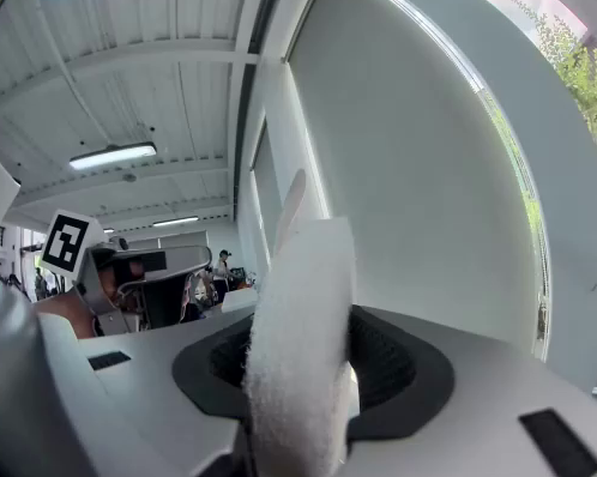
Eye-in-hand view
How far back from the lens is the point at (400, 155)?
About 0.47 meters.
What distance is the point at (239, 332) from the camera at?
About 0.08 meters.
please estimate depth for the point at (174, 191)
About 3.29 meters.
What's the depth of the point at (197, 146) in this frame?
About 2.30 meters.
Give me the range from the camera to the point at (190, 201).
About 3.93 meters.
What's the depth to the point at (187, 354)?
About 0.06 meters.
